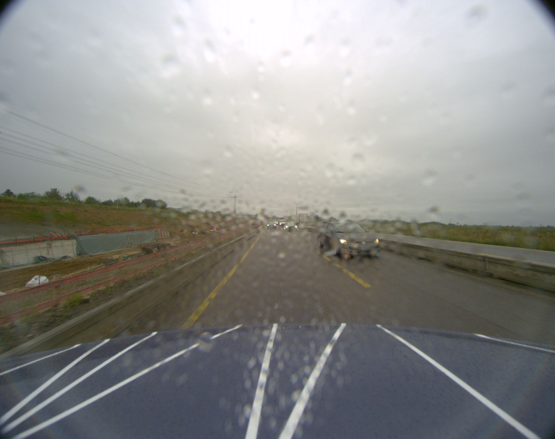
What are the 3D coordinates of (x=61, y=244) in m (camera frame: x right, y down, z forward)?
(-29.53, 3.36, 27.25)

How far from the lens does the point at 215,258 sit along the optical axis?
7.44 metres

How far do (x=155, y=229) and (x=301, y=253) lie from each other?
50150 mm

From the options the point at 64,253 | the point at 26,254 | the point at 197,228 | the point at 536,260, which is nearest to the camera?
the point at 536,260

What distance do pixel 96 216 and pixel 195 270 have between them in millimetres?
47816

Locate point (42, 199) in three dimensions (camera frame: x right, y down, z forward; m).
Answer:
(-42.21, -3.65, 36.00)

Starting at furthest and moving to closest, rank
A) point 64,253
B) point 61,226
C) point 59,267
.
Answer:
point 61,226
point 64,253
point 59,267

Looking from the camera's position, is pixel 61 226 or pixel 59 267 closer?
pixel 59 267

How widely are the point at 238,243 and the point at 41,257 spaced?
29.3m

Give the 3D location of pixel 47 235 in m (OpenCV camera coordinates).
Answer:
(-31.97, 2.26, 27.76)

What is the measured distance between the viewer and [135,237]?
41.2 meters

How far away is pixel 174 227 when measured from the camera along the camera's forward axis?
60.6 m

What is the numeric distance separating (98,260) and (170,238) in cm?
2851

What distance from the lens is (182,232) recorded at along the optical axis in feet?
196

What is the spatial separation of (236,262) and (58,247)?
110 feet

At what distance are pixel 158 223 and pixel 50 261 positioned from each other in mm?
31743

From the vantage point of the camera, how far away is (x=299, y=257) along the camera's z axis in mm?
8976

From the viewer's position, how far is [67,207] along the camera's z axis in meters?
36.1

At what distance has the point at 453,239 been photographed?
15.3m

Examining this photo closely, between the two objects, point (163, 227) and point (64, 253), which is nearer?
point (64, 253)

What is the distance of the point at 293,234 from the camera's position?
23473 mm

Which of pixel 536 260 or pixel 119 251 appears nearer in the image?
pixel 536 260

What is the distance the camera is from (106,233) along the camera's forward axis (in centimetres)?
3524
